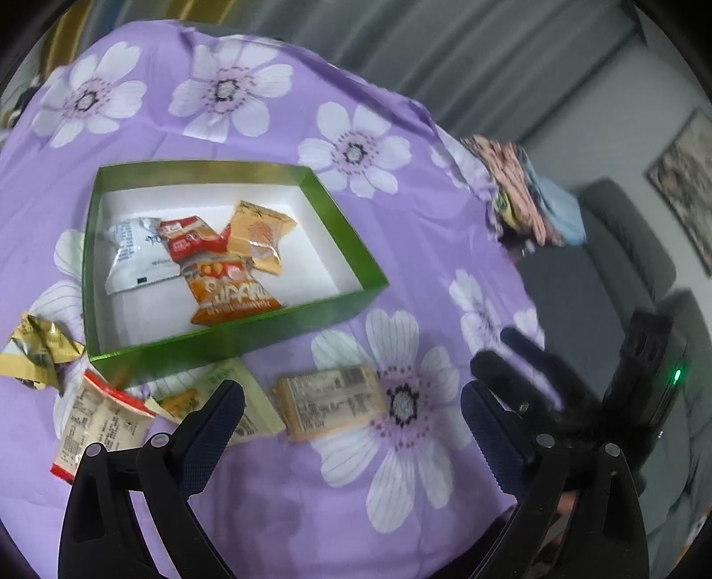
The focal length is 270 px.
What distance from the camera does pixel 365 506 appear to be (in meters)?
0.197

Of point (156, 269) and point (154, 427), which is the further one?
point (156, 269)

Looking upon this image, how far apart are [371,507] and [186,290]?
26.4cm

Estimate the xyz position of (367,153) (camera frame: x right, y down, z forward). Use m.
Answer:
(0.030, -0.317, 0.514)

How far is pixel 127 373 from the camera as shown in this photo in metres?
0.133

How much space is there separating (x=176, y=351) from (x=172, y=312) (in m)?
0.073

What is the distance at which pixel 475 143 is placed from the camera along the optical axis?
2.273 feet

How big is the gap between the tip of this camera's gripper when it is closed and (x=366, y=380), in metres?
0.137

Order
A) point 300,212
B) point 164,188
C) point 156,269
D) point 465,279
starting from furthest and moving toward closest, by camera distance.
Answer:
point 465,279 → point 300,212 → point 164,188 → point 156,269

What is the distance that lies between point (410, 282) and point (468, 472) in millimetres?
292

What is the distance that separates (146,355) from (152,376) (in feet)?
0.140

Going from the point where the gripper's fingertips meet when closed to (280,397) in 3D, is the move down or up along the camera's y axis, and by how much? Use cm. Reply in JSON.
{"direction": "down", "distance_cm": 4.4}

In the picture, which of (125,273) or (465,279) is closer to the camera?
(125,273)

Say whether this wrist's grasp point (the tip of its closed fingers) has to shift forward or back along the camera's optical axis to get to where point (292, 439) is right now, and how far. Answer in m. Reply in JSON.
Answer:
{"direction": "forward", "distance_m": 0.075}

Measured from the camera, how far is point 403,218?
532 millimetres

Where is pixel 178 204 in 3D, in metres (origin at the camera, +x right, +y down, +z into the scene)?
(-0.203, -0.115, 0.254)

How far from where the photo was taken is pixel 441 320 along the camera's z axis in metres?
0.417

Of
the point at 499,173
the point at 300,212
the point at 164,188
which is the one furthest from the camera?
the point at 499,173

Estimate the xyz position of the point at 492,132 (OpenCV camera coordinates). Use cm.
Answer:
(67.1, -82.7, 100.2)

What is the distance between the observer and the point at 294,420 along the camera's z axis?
20.4 centimetres

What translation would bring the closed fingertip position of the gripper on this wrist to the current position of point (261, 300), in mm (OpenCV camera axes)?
(-73, -38, 80)

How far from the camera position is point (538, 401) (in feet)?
0.338

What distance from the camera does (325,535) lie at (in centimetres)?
16.5

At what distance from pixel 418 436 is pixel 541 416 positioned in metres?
0.200

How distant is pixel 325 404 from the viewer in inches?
8.87

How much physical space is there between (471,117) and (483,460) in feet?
4.187

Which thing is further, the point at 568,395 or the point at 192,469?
the point at 568,395
